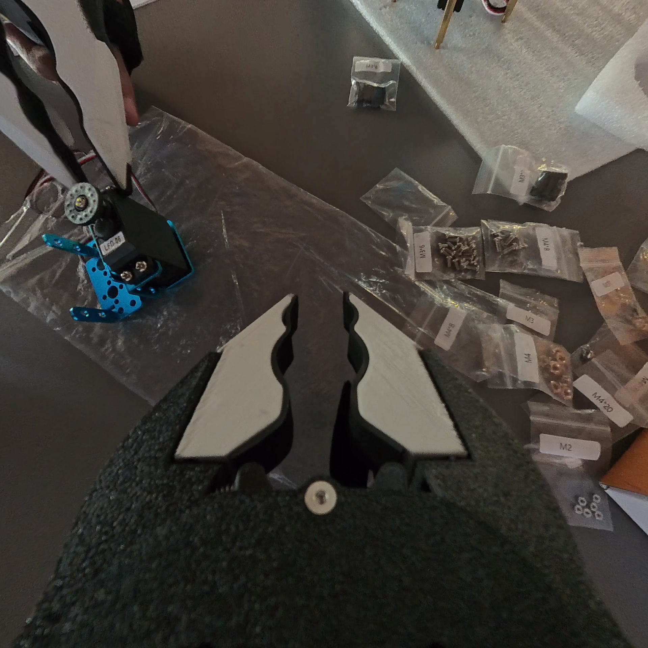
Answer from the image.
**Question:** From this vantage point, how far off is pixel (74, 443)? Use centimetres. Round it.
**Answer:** About 16 cm

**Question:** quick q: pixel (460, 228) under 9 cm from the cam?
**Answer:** No

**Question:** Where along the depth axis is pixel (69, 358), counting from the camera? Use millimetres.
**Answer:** About 169 mm

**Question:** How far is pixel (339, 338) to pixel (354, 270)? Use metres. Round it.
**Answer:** About 0.05 m

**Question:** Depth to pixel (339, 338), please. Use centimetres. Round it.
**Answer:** About 17 cm

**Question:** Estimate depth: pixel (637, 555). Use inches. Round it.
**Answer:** About 5 in

